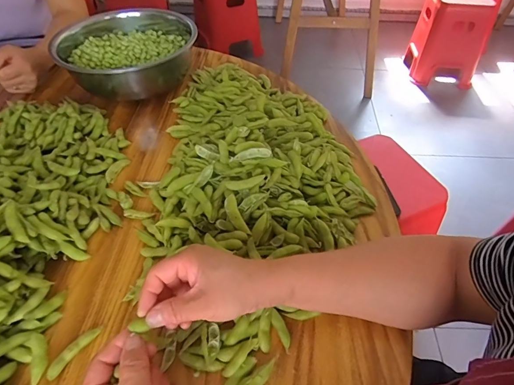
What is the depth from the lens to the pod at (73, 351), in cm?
35.6
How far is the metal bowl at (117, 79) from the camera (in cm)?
70.4
